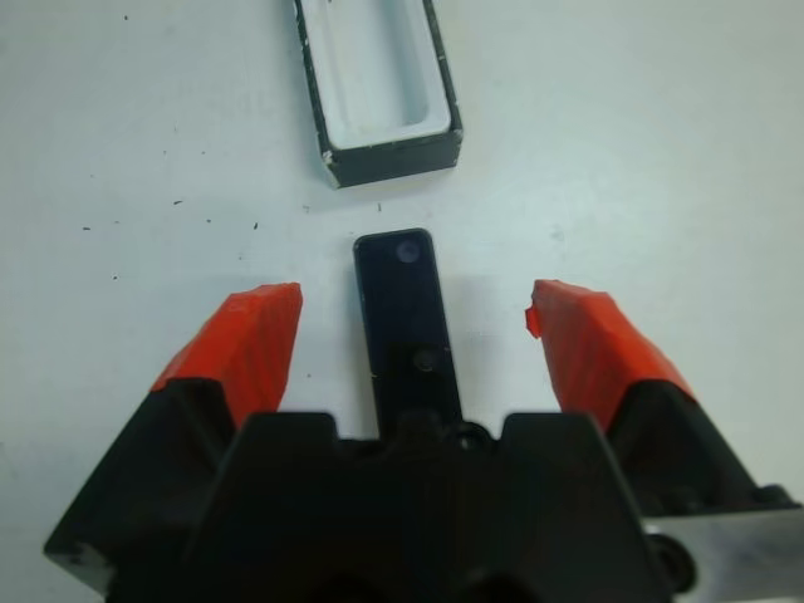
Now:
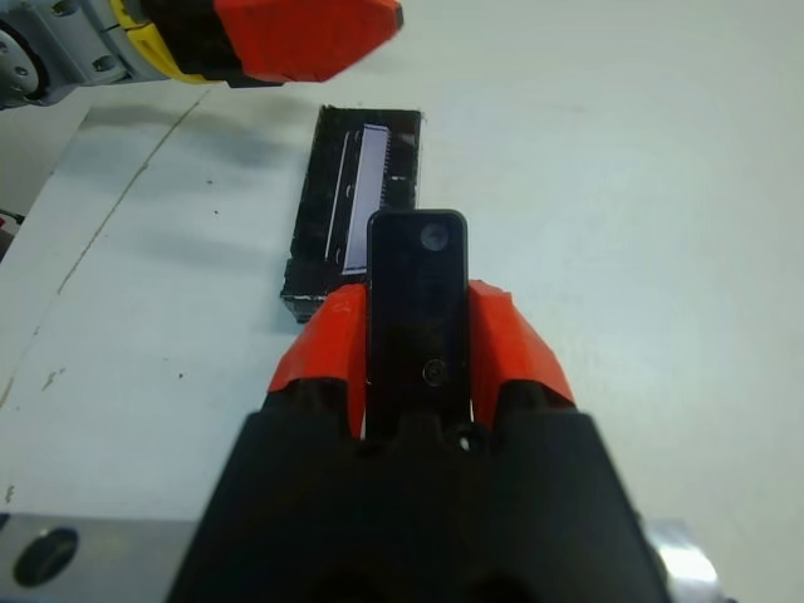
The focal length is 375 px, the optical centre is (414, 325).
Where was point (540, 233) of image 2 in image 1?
out of view
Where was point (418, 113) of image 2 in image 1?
out of view
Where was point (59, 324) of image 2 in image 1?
out of view
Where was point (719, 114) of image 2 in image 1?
out of view
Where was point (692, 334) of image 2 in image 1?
out of view
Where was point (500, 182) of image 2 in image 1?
out of view
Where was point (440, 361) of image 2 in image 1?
moved
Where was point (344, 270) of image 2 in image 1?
out of view
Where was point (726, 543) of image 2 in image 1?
[685, 61]
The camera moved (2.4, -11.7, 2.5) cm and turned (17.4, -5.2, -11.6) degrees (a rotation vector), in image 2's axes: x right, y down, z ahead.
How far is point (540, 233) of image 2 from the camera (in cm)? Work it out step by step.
Same point in image 1: out of view, so can't triangulate
Depth ≈ 19.4 cm
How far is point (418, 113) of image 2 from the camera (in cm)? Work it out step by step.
Same point in image 1: out of view, so can't triangulate
Depth ≈ 19.7 cm
